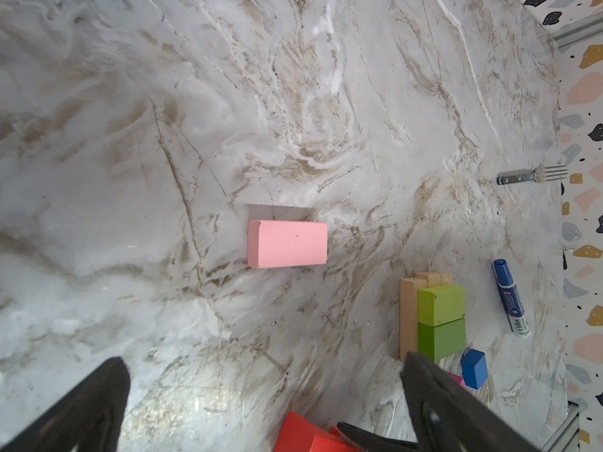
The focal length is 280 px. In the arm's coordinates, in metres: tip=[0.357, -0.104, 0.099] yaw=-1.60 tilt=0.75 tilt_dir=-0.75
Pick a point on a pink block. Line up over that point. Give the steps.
Pink block: pixel (281, 242)
Spot straight below the gripper: (184, 312)
Offset right in the picture ≈ 0.060 m
Offset up in the picture ≈ 0.039 m
Picture right, in the arm's axes = (cos(yaw), sin(yaw)) = (cos(-1.60), sin(-1.60)) = (-0.029, -1.000)
Picture up, in the arm's axes = (-sin(yaw), cos(yaw)) = (1.000, -0.029)
Move = offset right · picture right + offset up · picture up = 0.060 · (-0.029, -1.000) + 0.039 · (1.000, -0.029) = (0.037, -0.061) m
Target = tip + move = (0.357, -0.104) + (0.037, -0.061) = (0.394, -0.165) m
Length of the move = √(0.037² + (-0.061)²) = 0.071 m
Lined up before the move (within 0.02 m)? 0.071 ≥ 0.02, so no
